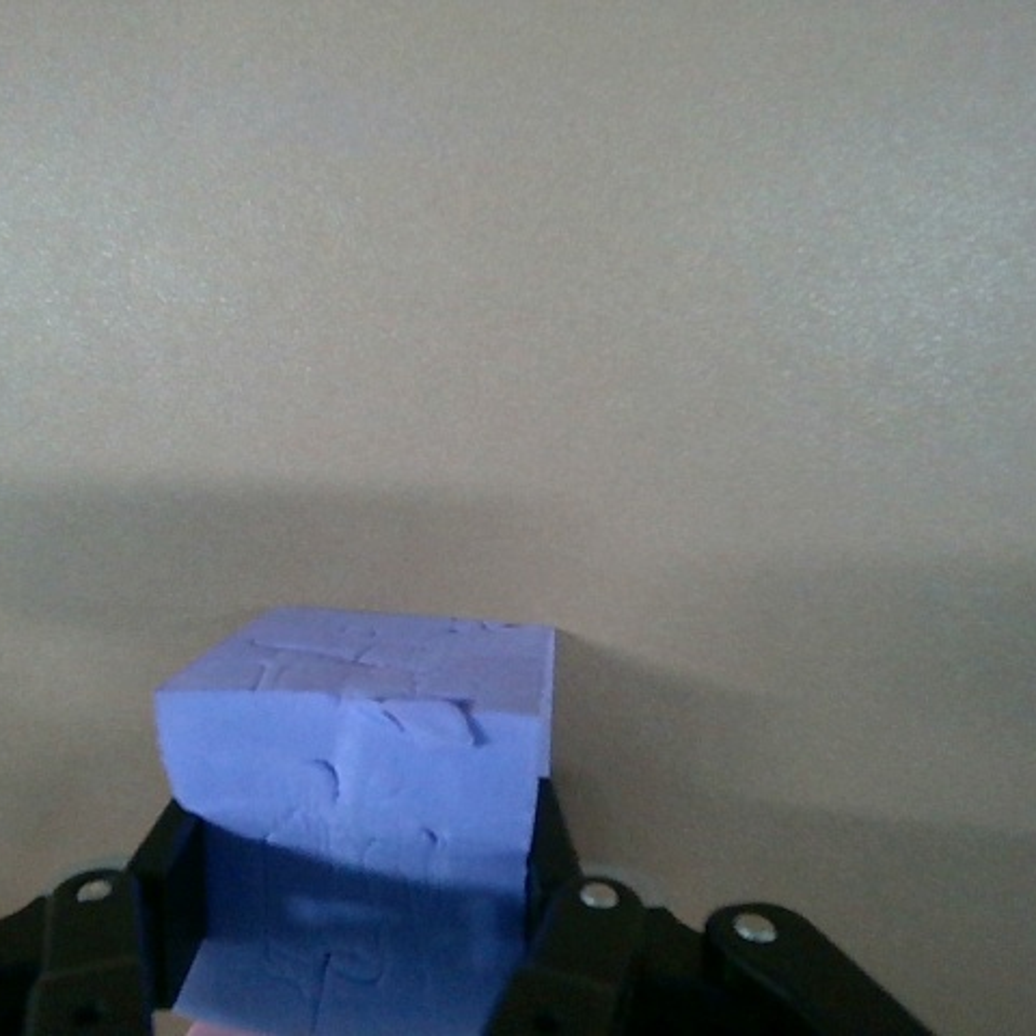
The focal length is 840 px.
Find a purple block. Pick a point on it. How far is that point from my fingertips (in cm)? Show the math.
Where the fingertips would meet: pixel (368, 843), depth ≈ 16.4 cm
Purple block: pixel (359, 756), depth ≈ 12.7 cm
Forward = object depth − fingertip depth = 12.7 − 16.4 = -3.7 cm
Right of the fingertips ≈ 0.1 cm
Down from the fingertips ≈ -2.7 cm
Total distance = √(forward² + right² + down²) = √((-3.7)² + 0.1² + (-2.7)²) = 4.6 cm
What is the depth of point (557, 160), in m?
0.17
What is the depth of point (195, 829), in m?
0.14
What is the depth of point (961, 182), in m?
0.15
